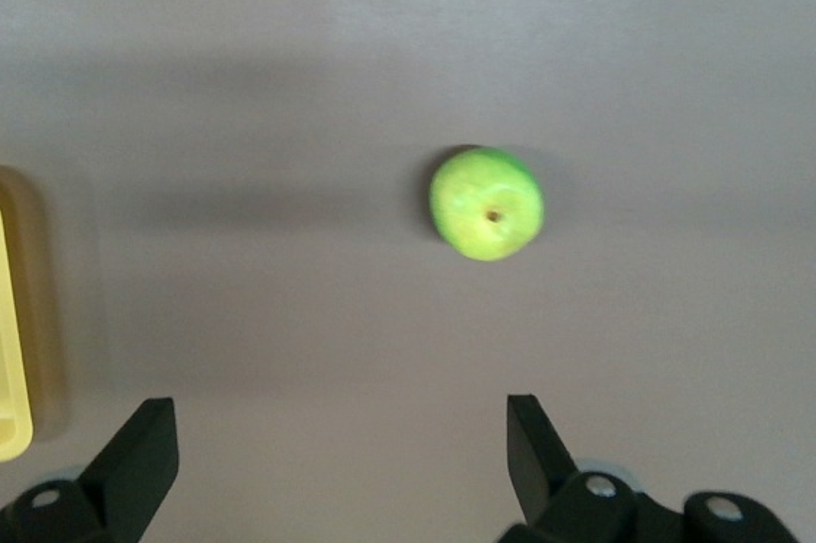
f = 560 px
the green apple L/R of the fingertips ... right
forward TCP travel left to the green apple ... 23.0 centimeters
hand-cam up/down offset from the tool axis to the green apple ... 3.5 centimeters up
